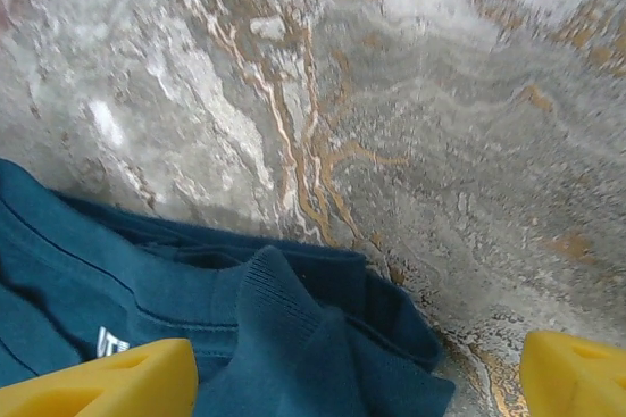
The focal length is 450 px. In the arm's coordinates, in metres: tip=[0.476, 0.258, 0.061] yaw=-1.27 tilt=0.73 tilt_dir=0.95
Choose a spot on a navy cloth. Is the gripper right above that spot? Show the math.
Navy cloth: at (317, 355)
Going straight down, the gripper lands at: (419, 326)
Gap right in the picture ~ -0.014 m
Gap up in the picture ~ -0.003 m
Picture right, in the arm's axes = (cos(yaw), sin(yaw)) = (cos(-1.27), sin(-1.27)) = (0.296, -0.955)
Picture up, in the arm's axes = (-sin(yaw), cos(yaw)) = (0.955, 0.296)
Move = gap right * picture right + gap up * picture up = -0.014 * (0.296, -0.955) + (-0.003) * (0.955, 0.296) = (-0.007, 0.012) m
New position = tip + move = (0.476, 0.258) + (-0.007, 0.012) = (0.469, 0.270) m
Distance to move = sqrt((-0.007)**2 + 0.012**2) = 0.014 m
Lined up (within 0.02 m)? 0.014 < 0.02, so yes
